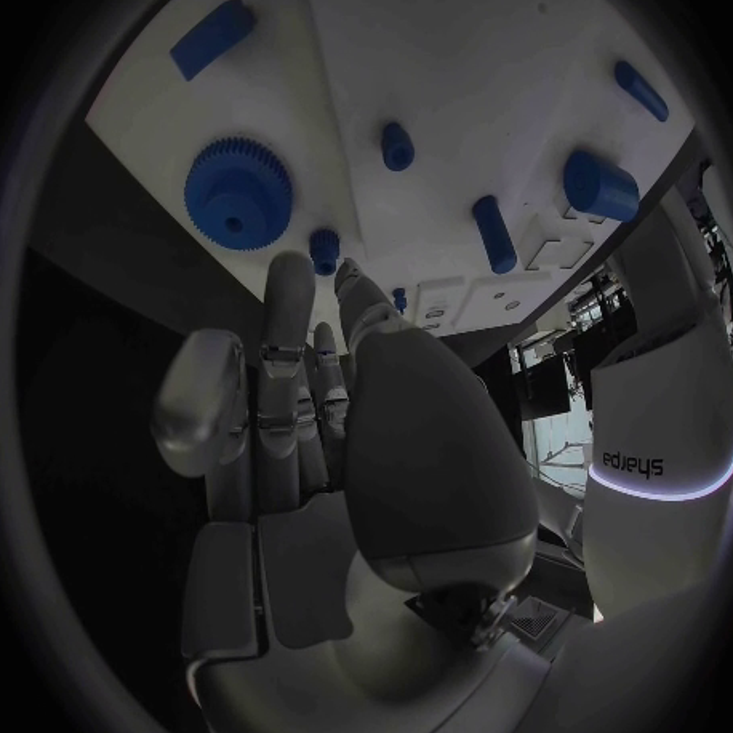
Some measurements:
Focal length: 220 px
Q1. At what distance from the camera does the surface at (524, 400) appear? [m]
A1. 1.354 m

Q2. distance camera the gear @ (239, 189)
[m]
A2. 0.079 m

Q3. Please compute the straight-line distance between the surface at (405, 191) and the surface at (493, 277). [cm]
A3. 16.1 cm

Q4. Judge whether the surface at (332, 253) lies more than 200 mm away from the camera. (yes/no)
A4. No

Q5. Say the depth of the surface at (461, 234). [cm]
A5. 13.4 cm

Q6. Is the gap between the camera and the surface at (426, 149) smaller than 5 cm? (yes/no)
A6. No

